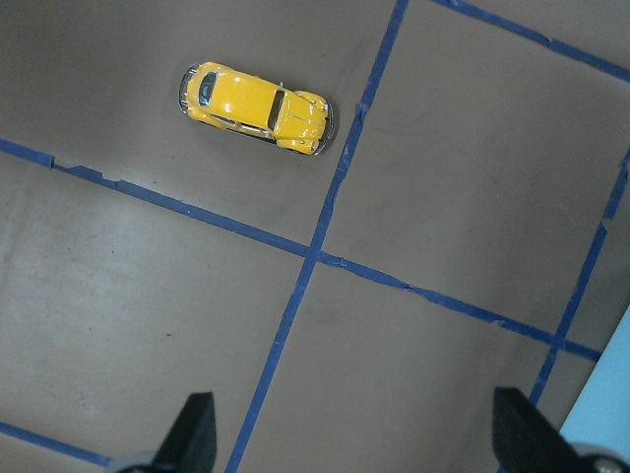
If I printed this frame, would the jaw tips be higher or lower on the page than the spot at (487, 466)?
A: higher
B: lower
A
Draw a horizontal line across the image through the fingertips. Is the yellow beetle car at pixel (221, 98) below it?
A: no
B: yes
A
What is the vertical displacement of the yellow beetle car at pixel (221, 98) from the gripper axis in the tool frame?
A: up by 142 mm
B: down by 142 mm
A
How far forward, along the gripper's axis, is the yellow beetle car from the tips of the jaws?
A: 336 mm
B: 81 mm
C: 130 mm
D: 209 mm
D
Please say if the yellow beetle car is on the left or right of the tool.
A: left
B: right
A
